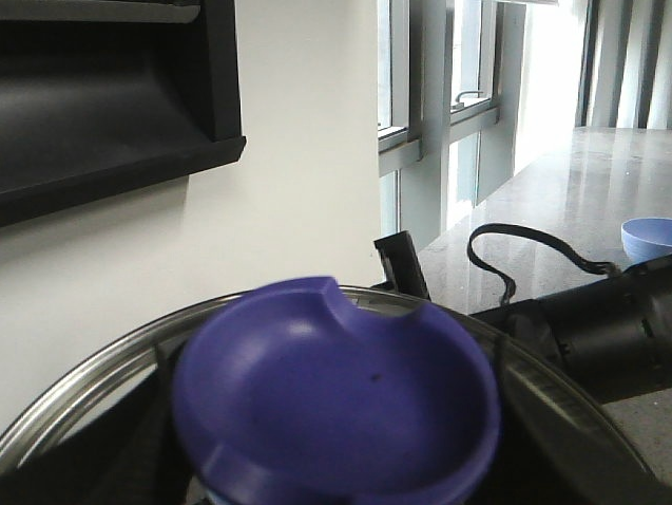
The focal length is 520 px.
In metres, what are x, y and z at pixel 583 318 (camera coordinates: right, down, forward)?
(0.115, 0.031, 0.246)

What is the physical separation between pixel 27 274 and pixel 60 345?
2.63 inches

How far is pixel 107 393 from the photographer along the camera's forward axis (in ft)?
0.53

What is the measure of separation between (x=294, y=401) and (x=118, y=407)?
1.09 inches

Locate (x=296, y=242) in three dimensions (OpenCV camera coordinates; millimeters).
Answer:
(-51, -13, 684)

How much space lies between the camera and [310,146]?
662 mm

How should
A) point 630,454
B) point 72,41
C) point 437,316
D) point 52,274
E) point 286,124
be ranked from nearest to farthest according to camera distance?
point 437,316 < point 630,454 < point 72,41 < point 52,274 < point 286,124

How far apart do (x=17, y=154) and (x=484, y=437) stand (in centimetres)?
34.3

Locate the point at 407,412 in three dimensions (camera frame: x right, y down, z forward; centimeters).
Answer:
(1.2, 2.6, 8.7)

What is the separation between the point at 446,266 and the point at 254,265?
458mm

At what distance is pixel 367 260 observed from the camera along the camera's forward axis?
86.4cm

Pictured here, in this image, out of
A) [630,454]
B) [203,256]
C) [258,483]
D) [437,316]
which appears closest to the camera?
[258,483]

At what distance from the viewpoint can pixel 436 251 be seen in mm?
1030

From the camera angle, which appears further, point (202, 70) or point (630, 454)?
point (202, 70)

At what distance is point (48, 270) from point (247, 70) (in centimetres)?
27.7

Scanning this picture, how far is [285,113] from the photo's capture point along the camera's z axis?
607mm

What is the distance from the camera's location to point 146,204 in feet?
1.56

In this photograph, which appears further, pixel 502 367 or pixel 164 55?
pixel 164 55

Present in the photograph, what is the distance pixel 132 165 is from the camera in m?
0.38

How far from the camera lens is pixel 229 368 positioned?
0.304ft

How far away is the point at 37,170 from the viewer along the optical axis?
331 mm

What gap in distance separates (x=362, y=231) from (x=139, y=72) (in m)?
0.47

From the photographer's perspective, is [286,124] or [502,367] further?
[286,124]
